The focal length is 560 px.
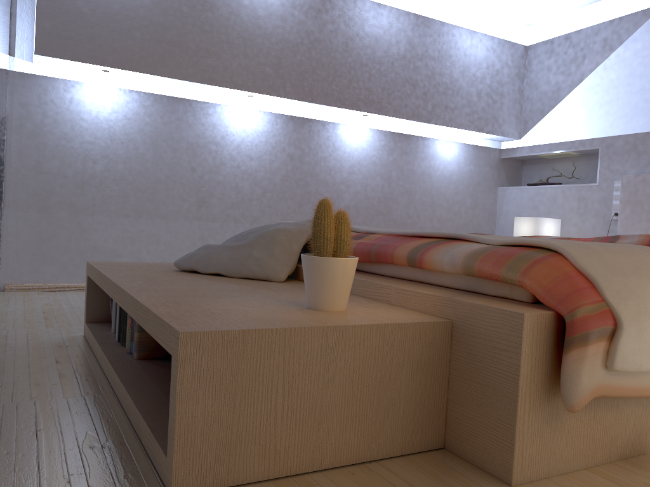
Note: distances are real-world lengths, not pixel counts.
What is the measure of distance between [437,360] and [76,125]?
301 centimetres

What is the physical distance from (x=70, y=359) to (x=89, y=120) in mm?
2075

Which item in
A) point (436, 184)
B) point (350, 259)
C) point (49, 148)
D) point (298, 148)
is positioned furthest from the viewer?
point (436, 184)

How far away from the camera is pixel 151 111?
3.71 metres

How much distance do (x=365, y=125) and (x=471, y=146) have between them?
1.13 metres

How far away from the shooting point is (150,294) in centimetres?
146

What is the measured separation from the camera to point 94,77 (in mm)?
3532

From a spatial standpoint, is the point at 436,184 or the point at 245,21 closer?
the point at 245,21

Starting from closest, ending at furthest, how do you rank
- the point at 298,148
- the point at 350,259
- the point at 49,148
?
the point at 350,259, the point at 49,148, the point at 298,148

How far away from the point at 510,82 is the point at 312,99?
198 cm

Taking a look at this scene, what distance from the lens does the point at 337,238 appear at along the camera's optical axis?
1391 millimetres

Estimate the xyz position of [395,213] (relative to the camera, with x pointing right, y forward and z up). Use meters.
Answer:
(0.59, 4.70, 0.25)

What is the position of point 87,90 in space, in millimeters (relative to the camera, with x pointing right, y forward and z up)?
(-1484, 3515, 957)

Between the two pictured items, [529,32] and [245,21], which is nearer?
[245,21]

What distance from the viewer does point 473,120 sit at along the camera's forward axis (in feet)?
15.6

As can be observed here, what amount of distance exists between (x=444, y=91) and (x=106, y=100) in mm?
2591

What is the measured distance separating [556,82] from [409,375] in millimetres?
4215

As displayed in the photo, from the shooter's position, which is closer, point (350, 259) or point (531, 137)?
point (350, 259)

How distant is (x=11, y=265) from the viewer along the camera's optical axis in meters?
3.37

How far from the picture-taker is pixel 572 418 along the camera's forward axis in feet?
4.04

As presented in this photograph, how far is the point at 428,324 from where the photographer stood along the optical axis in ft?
4.23

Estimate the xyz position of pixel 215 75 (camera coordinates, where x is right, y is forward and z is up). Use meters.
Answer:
(-0.71, 3.67, 1.10)

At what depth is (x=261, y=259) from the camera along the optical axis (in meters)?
1.97
